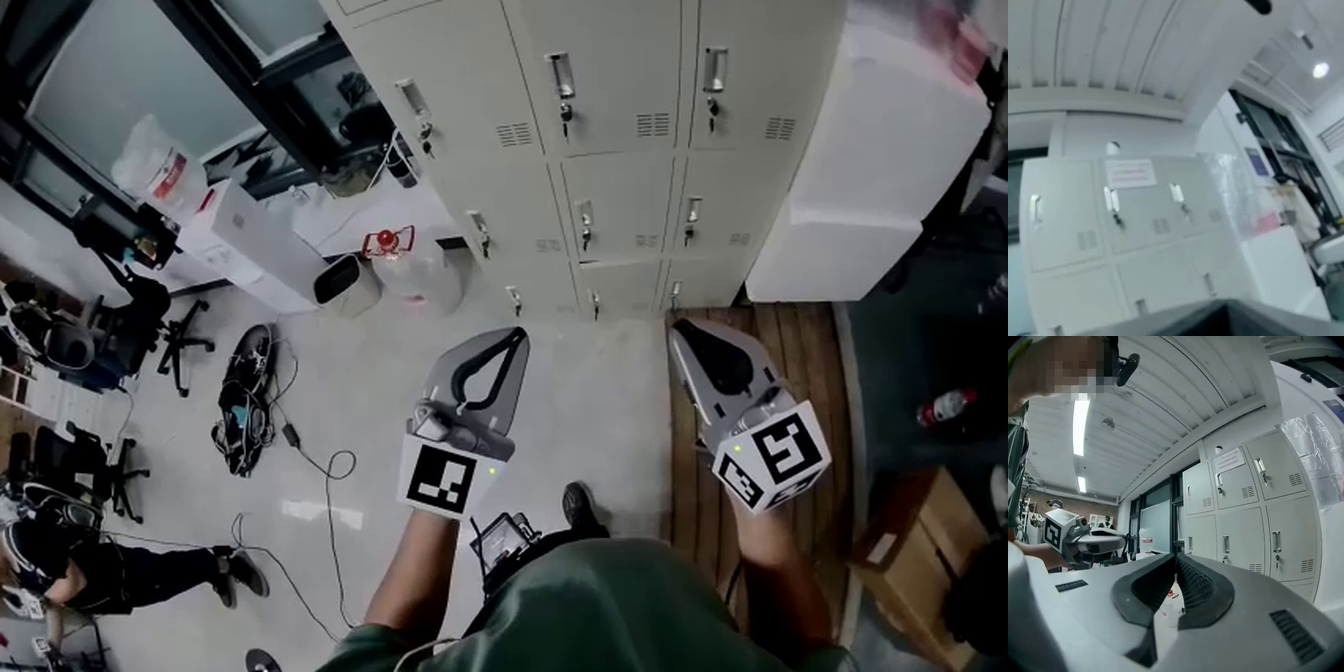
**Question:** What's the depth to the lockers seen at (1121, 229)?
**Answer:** 25.3 inches

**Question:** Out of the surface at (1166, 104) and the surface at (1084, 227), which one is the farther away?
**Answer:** The surface at (1166, 104)

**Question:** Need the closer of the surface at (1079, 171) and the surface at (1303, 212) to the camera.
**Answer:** The surface at (1079, 171)

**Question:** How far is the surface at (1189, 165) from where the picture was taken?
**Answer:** 38.8 inches

